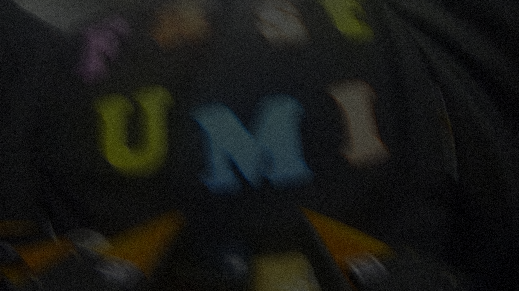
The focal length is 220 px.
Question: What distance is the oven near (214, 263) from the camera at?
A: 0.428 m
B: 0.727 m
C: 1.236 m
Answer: A

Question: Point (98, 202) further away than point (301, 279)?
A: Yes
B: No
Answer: A

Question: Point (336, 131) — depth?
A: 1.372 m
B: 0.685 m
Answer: B

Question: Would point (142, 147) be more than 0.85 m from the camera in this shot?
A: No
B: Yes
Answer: A

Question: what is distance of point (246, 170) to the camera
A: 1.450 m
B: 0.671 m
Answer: B

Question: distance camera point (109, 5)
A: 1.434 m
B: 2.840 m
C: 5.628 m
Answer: A

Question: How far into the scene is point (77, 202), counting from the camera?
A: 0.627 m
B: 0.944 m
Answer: A

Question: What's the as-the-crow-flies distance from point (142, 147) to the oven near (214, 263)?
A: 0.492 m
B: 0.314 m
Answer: A

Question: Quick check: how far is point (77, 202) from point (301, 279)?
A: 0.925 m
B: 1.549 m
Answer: A

